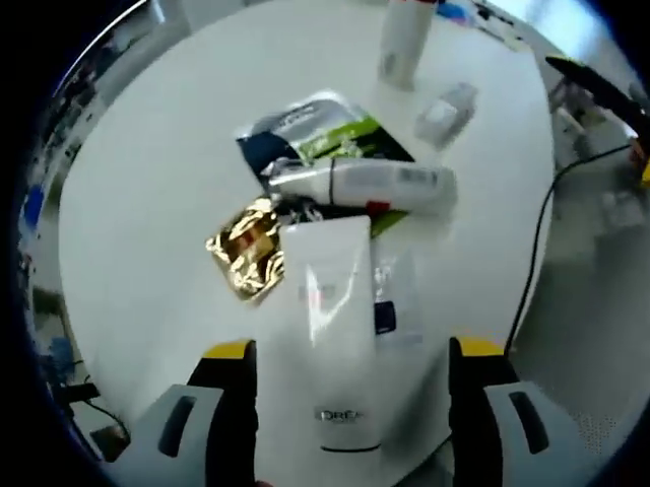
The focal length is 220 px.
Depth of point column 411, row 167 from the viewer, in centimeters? 12.9 centimeters
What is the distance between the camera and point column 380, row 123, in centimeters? 18.0 centimeters
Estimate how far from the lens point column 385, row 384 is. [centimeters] 13.2 centimeters
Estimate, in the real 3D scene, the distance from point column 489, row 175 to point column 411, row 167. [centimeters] 11.1 centimeters
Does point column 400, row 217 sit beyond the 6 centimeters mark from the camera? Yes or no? yes
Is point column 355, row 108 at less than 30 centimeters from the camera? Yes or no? yes
